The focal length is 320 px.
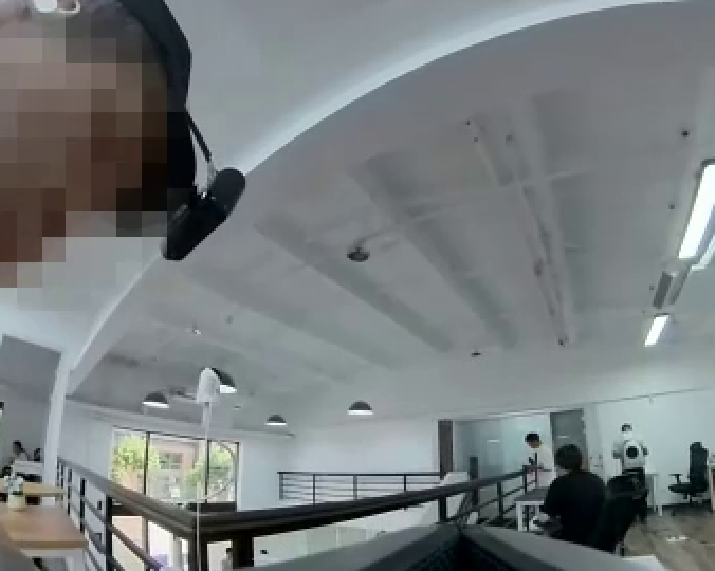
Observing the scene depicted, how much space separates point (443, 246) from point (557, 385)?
3.73 m

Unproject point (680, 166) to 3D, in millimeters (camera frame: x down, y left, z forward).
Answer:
(-1280, -2586, 1892)

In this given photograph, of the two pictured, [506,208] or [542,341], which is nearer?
[506,208]

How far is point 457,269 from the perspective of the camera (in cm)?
409.0

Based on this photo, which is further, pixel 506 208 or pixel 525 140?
pixel 506 208

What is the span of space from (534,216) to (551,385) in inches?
150.36

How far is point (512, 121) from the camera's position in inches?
87.26

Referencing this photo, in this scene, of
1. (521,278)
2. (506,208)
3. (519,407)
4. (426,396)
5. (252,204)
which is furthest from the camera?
(426,396)

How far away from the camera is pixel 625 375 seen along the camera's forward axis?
13.998 feet

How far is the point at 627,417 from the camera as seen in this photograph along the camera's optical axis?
152.90 inches

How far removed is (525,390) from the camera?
5.27 metres

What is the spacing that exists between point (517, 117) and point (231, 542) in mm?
2906

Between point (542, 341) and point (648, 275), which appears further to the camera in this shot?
point (542, 341)

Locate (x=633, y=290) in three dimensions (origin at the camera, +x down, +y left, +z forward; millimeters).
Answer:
(-163, -3902, 3560)

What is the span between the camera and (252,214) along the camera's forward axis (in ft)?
4.89

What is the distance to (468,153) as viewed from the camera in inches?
102.89

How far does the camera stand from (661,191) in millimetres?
2179

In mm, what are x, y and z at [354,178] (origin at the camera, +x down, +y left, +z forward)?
(-958, 52, 3018)

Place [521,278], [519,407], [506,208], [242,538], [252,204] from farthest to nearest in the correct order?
1. [519,407]
2. [521,278]
3. [506,208]
4. [252,204]
5. [242,538]

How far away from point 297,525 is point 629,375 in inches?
239.93

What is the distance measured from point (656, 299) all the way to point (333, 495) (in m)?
6.95

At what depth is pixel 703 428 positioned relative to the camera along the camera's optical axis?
2860mm

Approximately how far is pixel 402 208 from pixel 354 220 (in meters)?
0.54
